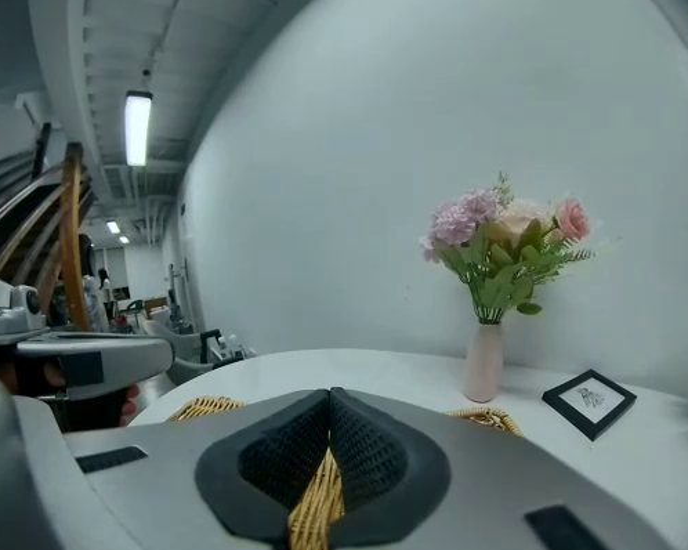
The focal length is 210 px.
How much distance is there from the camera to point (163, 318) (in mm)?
3491

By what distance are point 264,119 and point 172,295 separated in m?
3.794

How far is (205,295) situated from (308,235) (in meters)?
1.838

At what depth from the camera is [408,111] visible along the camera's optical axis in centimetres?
43.4

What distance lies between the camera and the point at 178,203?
8.959ft

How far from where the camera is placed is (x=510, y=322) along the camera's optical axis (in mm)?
353

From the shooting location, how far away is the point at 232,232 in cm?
118.9

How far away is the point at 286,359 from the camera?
0.472 m

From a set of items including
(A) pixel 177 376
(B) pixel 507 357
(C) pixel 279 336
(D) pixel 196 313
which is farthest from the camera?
(D) pixel 196 313

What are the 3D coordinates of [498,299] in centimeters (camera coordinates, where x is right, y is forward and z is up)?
(21.8, 26.2, -3.2)

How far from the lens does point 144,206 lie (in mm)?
3062

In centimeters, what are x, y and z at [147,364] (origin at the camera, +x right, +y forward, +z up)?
(-13.3, 10.0, -6.0)

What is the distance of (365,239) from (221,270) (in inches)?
50.88

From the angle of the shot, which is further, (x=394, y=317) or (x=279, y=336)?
(x=279, y=336)

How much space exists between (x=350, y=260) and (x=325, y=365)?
30.2 cm

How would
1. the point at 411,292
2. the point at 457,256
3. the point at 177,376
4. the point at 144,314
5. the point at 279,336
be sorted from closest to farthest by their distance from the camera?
1. the point at 457,256
2. the point at 411,292
3. the point at 177,376
4. the point at 279,336
5. the point at 144,314

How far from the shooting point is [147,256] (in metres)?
3.581

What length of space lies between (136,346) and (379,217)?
1.727 ft

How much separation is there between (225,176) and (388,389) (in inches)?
59.21

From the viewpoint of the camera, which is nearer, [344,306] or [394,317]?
[394,317]

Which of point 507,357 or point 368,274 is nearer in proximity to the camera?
point 507,357

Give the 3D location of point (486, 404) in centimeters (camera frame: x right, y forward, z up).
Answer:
(23.3, 26.8, -20.2)

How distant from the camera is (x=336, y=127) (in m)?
0.578
